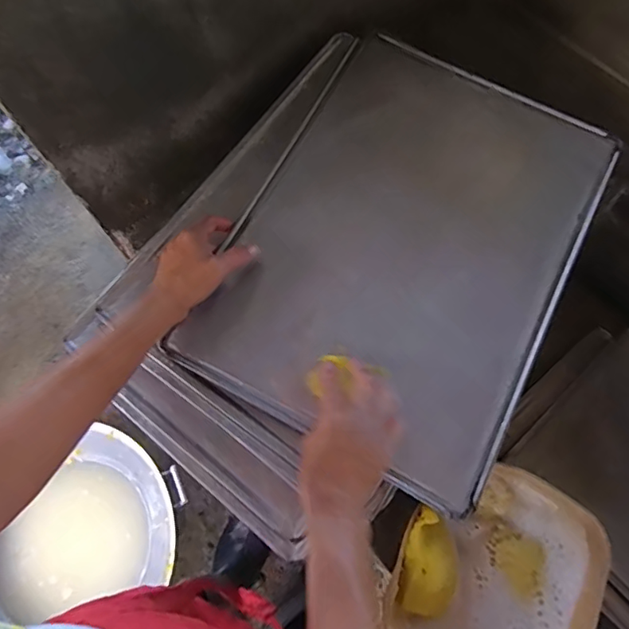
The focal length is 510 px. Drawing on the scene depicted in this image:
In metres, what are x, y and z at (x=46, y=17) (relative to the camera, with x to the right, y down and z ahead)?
(-0.210, -0.233, 0.383)

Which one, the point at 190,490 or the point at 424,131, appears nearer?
the point at 424,131

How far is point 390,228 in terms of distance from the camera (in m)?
0.540

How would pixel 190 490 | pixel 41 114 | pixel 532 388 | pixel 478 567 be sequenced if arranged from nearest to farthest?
1. pixel 41 114
2. pixel 478 567
3. pixel 532 388
4. pixel 190 490

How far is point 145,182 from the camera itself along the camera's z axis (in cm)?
60.5

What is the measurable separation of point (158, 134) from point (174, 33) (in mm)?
115

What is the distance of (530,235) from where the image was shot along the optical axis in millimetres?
532

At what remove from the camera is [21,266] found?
1461mm

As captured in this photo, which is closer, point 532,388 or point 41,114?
point 41,114

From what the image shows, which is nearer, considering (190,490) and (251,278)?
(251,278)

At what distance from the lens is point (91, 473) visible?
3.909 ft

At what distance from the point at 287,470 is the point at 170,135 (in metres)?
0.393

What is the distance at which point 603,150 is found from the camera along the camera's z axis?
55.5 centimetres

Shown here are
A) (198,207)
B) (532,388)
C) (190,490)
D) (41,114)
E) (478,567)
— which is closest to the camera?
(41,114)

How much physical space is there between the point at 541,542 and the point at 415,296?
268 mm

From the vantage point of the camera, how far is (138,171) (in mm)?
586

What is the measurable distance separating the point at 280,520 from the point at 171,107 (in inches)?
17.72

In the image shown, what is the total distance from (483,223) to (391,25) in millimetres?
347

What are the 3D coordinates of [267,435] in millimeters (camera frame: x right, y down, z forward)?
(-44, 113, 478)

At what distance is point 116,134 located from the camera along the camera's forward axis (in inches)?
20.81

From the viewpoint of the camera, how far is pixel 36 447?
37.5 centimetres

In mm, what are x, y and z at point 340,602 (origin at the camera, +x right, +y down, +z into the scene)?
(18, 201, 363)

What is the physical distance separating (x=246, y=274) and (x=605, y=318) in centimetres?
60.5
